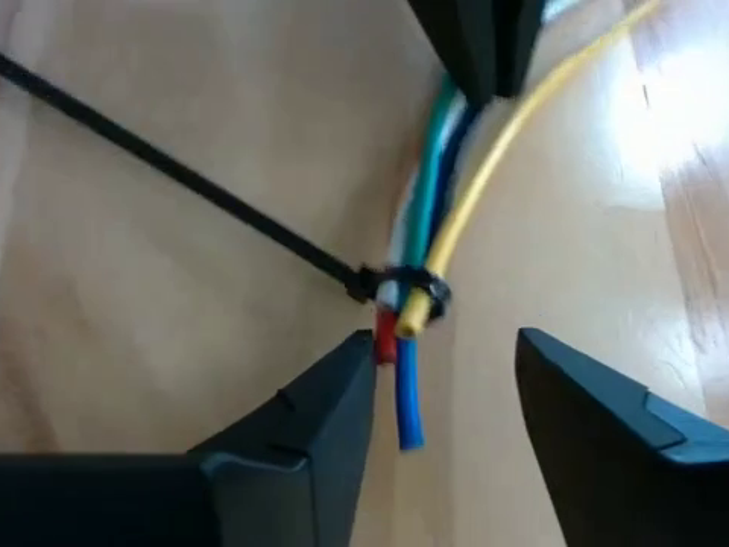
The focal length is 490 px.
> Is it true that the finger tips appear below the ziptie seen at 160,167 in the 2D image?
Yes.
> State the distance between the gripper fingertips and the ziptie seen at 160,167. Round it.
I estimate 3 inches.
